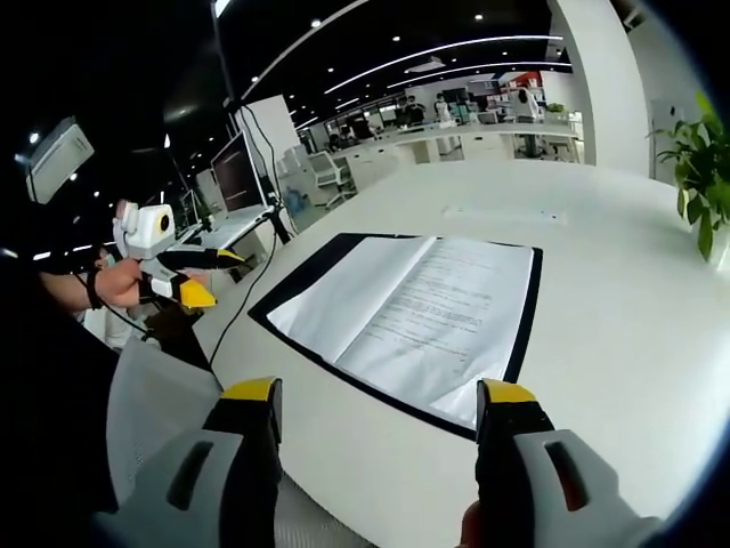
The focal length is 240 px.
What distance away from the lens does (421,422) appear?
0.200 meters

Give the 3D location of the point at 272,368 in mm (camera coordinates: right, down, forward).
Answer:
(-151, 131, 316)

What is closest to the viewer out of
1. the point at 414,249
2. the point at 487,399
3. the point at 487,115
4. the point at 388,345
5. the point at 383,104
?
the point at 487,399

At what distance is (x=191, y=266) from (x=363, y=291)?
10.99 inches

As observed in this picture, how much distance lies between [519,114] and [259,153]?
477.7cm

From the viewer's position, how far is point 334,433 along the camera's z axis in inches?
8.44

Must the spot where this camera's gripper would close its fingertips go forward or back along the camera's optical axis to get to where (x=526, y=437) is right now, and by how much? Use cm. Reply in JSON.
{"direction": "back", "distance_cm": 8.3}

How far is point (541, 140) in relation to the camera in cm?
289.0

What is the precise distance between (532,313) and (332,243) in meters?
0.482

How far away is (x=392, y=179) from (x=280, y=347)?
2.826 feet

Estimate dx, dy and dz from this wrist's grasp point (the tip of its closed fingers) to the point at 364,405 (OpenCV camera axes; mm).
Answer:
(-15, 74, 108)

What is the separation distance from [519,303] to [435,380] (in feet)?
0.492

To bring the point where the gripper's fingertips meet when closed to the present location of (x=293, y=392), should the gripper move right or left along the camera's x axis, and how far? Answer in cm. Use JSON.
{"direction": "left", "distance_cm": 10.7}

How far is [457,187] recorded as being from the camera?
681 millimetres

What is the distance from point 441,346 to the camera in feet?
0.830

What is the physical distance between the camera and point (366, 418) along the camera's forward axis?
22.1 centimetres

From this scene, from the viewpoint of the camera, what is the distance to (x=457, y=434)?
17.8cm

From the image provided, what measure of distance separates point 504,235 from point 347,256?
0.326 m

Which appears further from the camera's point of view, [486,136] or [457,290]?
[486,136]

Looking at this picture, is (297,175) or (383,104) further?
(383,104)

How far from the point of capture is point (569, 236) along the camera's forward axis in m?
0.337

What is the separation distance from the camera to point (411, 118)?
435.8cm

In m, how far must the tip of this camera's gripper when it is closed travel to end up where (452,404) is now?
0.109

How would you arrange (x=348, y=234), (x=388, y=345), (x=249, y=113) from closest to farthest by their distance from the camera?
(x=388, y=345)
(x=348, y=234)
(x=249, y=113)

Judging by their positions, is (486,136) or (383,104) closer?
(486,136)

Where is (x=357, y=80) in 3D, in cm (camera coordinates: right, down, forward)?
(-39.0, -458.8, 416.1)

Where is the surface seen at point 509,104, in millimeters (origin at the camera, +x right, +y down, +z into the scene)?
(2598, -3369, 3183)
